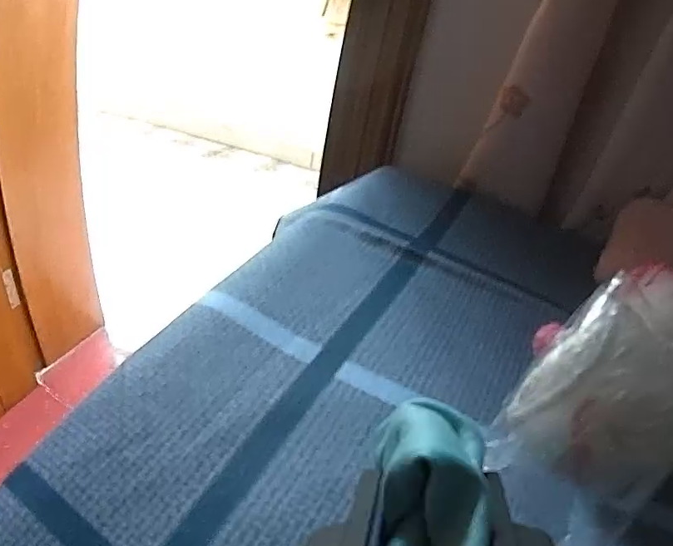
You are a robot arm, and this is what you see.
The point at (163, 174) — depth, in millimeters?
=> 2113
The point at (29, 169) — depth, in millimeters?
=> 897
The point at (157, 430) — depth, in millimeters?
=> 150
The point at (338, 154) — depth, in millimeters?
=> 414
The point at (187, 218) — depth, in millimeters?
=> 1830
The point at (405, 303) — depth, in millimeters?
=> 221
